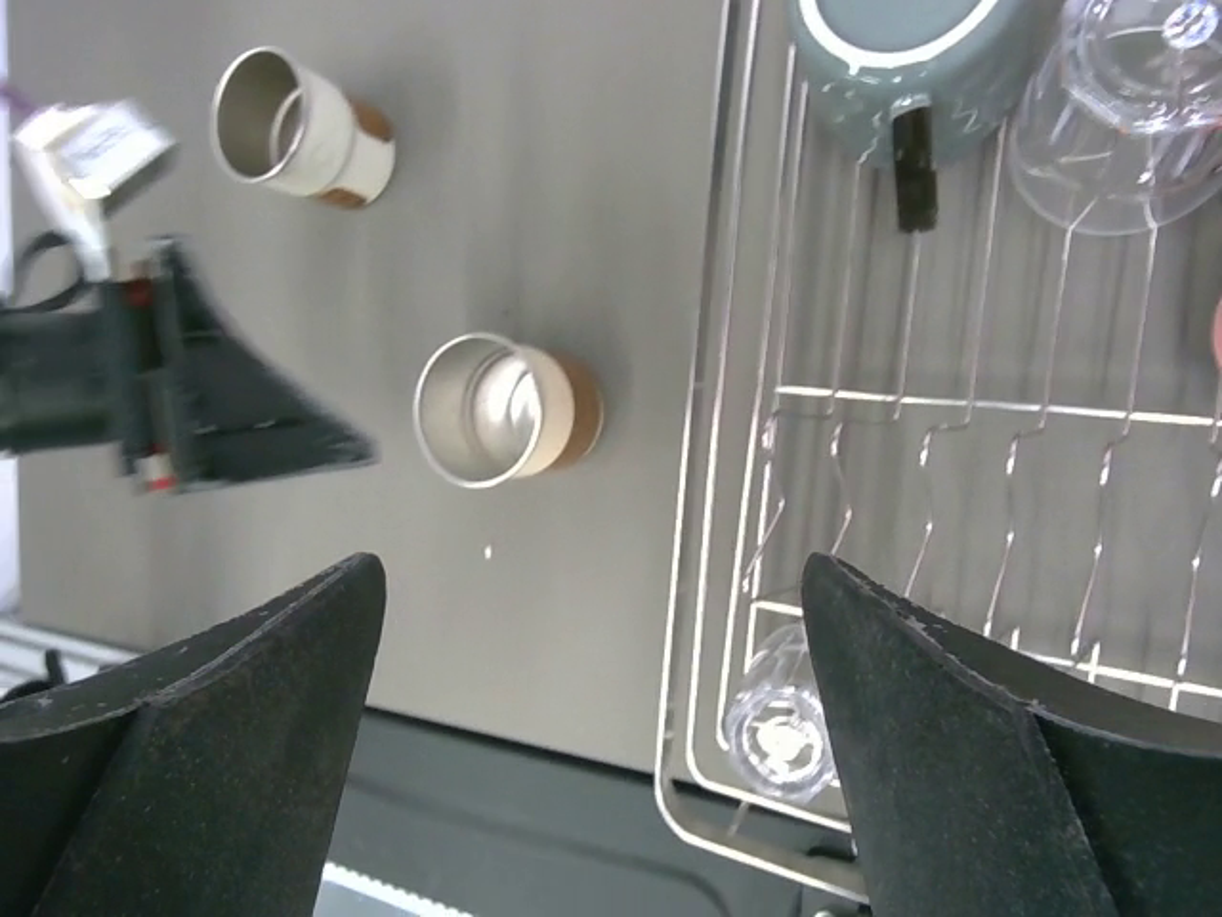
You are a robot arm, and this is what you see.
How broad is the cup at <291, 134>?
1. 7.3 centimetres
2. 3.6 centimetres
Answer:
1
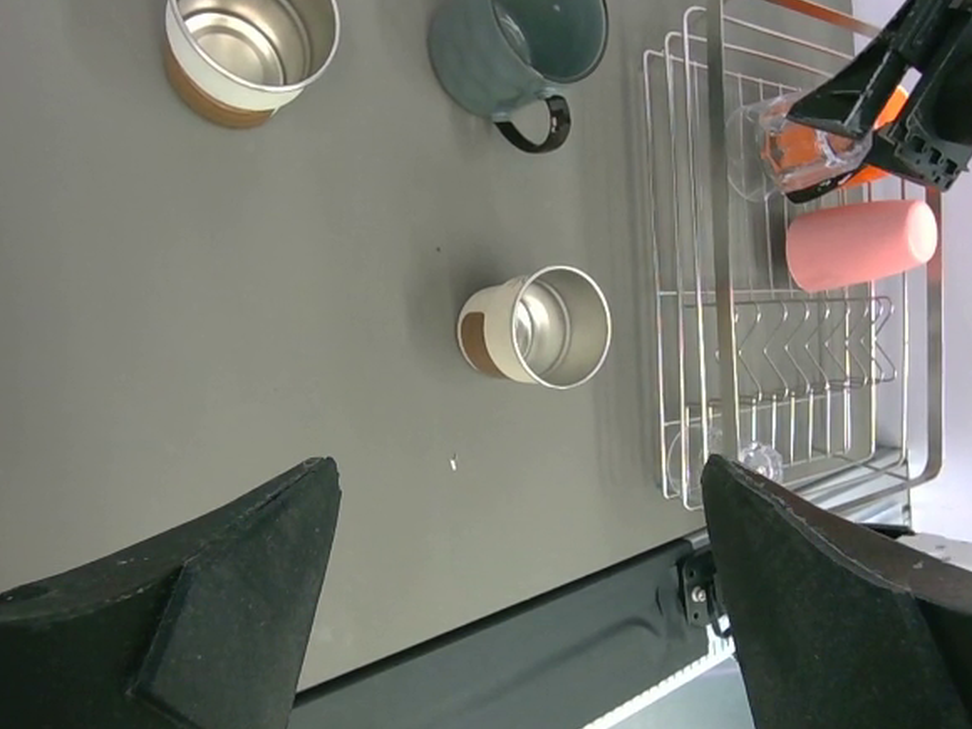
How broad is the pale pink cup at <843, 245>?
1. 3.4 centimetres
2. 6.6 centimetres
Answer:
2
